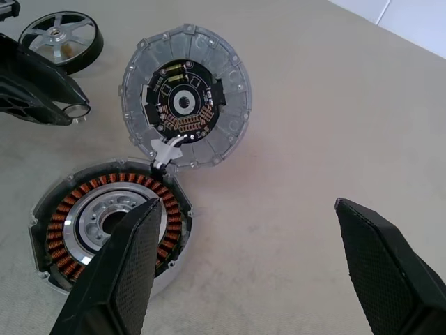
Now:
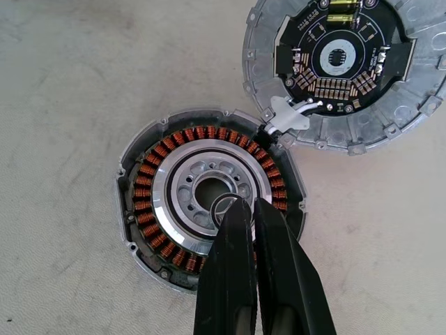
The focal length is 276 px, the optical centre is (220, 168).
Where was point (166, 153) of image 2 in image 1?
[74, 201]
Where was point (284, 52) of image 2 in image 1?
[150, 108]
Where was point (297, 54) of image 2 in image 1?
[159, 107]
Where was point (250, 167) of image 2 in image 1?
[145, 195]
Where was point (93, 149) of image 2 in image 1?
[17, 218]
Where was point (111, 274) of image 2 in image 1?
[36, 316]
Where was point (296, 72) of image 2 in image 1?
[163, 119]
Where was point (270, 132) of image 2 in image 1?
[157, 166]
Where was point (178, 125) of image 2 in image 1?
[86, 179]
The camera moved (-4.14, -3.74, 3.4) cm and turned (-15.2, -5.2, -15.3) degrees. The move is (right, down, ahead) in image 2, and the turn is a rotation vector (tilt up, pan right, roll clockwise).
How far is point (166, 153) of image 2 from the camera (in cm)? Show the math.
Match in image 1: (74, 201)
Lens distortion: small
With the camera's turn undone = (74, 201) rotated by (15.2, 5.2, 15.3) degrees = (108, 92)
Parallax in y = 92 − 153 = -61 px
Pixels from centre = 92 − 168 = -76 px
Depth = (focal length × move down − pixels from centre × move ahead) ÷ parallax = (276 × (-3.74) − (-76) × 3.4) ÷ (-61) = (-1032.24 − (-258.4)) ÷ (-61) = -773.84 ÷ (-61) = 12.7 cm
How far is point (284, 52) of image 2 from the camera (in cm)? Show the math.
Match in image 1: (150, 108)
Lens distortion: small
With the camera's turn undone = (150, 108) rotated by (15.2, 5.2, 15.3) degrees = (200, 12)
Parallax in x = 200 − 284 = -84 px
Pixels from centre = 200 − 220 = -20 px
Depth = (focal length × move right − pixels from centre × move ahead) ÷ parallax = (276 × (-4.14) − (-20) × 3.4) ÷ (-84) = (-1142.64 − (-68)) ÷ (-84) = -1074.64 ÷ (-84) = 12.8 cm
